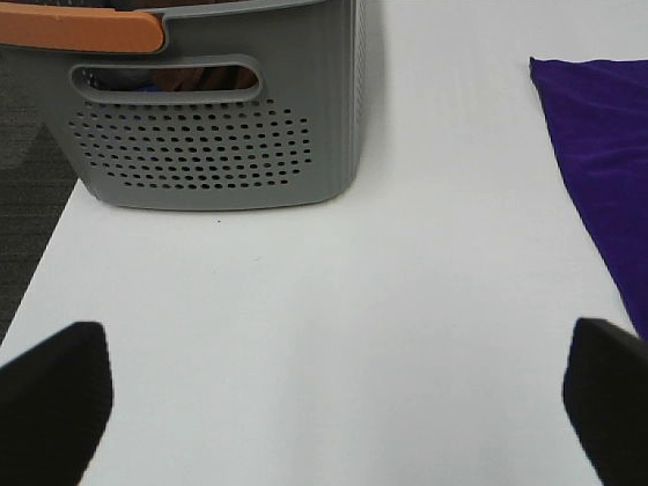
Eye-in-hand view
Measured left/right from the fingertips, the orange handle sits 5.9 inches left.
The remaining forward travel before the fingers are even with the orange handle is 9.9 inches.
Seen from the hand camera, aiming at the orange handle calls for a shift up.
